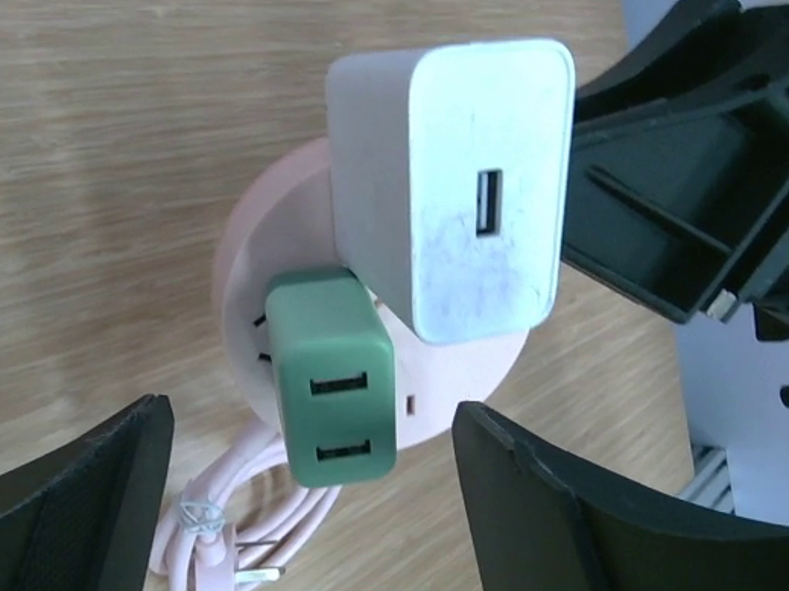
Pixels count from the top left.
After a horizontal flip of the picture, would the white plug @ (450,135) sit further to the left or right than the socket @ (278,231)? Answer: Left.
If the white plug @ (450,135) and the socket were lined up directly in front of the lens without changing how far each is from it, which would stay fully visible, the socket or the white plug @ (450,135)? Answer: The white plug.
Approaching the socket to sweep it over to the white plug @ (450,135): come at it from the left or right, in camera terms? Answer: Left.
Which of the green plug @ (332,350) or the white plug @ (450,135) leaves more empty space between itself and the bottom of the image? Answer: The white plug.
A robot reported the white plug @ (450,135) as the less distant object compared with the socket. Was that report accurate? Answer: Yes.
